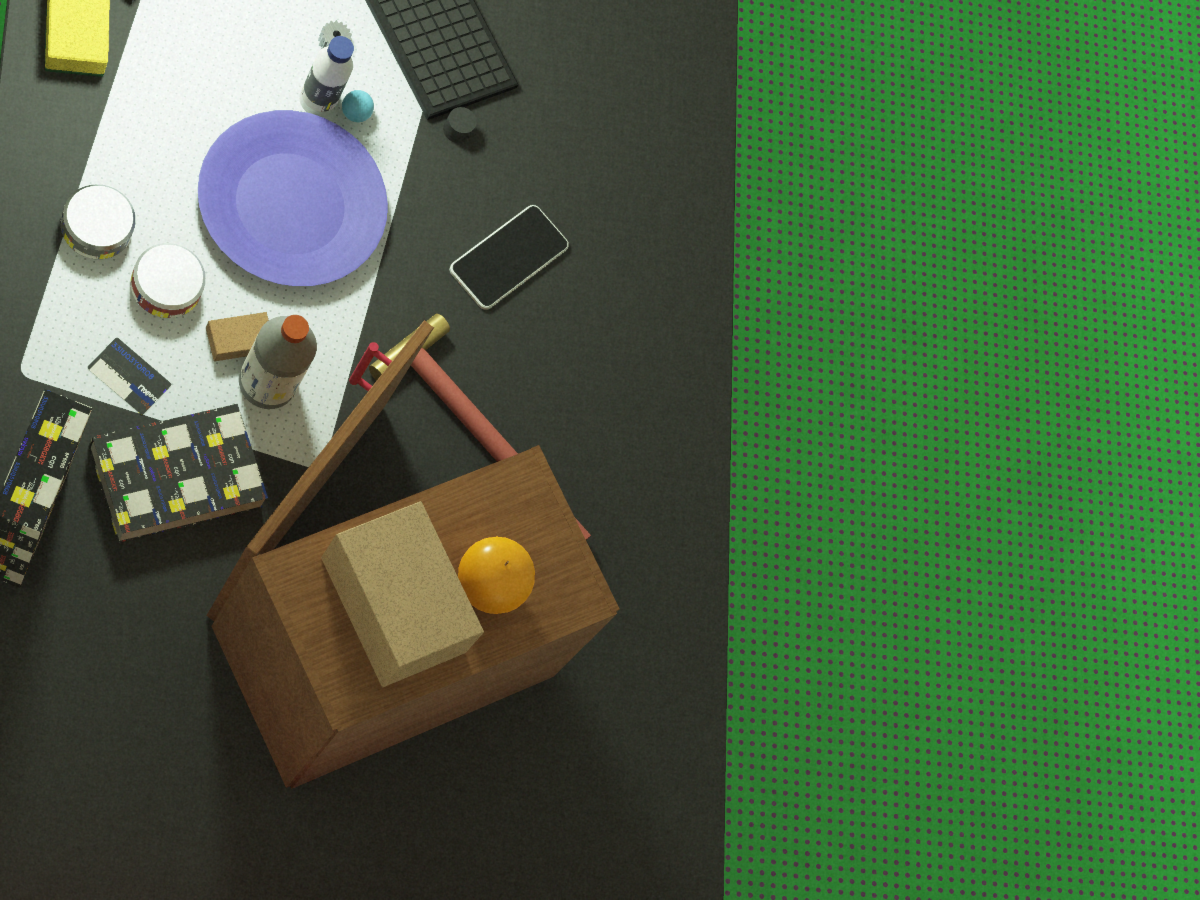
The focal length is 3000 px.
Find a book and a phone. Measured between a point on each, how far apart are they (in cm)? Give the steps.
Book: at (177, 472), depth: about 344.2 cm
Phone: at (509, 257), depth: about 368.7 cm
Gap across the image: about 45.7 cm
Depth gap = 368.7 - 344.2 = 24.5 cm
Straight-line distance = sqrt(gap across the image^2 + depth gap^2) = sqrt(45.7^2 + 24.5^2) = 51.9 cm
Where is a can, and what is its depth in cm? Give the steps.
Location: (168, 280)
Edge pixels: (151, 313), (184, 247)
Apparent size = sqrt((184 - 151)^2 + (313 - 247)^2) = 74 px
Real size: about 8.9 cm
Depth = focal length * real size / apparent size = 3000 * 8.9 / 74 = 360.8 cm
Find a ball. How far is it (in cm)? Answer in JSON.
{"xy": [358, 106], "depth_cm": 366.5}
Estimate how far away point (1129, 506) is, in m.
4.612
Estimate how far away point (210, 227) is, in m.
3.571
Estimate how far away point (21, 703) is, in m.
3.336
